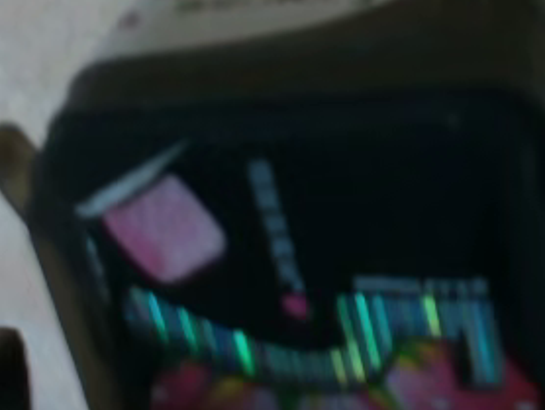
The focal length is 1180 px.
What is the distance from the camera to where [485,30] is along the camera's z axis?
0.089 metres

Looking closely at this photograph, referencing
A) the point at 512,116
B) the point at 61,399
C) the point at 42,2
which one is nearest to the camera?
the point at 512,116

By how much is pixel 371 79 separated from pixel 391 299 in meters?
0.018

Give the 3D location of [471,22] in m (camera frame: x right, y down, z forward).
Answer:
(0.015, -0.014, 0.090)

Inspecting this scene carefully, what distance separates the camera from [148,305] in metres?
0.099

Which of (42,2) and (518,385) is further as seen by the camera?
(42,2)

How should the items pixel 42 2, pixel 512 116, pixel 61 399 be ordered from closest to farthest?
pixel 512 116, pixel 42 2, pixel 61 399

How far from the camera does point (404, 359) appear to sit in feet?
0.318

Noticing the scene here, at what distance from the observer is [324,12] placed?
0.096 meters

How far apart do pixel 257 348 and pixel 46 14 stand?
0.092 meters

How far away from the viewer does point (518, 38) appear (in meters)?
0.089

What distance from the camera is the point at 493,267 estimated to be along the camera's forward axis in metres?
0.090

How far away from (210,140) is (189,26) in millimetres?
14

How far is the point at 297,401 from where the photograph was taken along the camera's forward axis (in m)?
0.102

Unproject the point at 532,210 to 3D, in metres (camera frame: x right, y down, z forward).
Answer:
(0.019, 0.000, 0.087)

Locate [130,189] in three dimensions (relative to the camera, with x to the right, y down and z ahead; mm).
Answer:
(-11, -1, 93)

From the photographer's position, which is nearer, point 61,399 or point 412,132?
point 412,132

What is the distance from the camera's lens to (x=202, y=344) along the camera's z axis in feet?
0.328

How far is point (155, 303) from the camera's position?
99 mm

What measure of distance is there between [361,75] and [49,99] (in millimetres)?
105
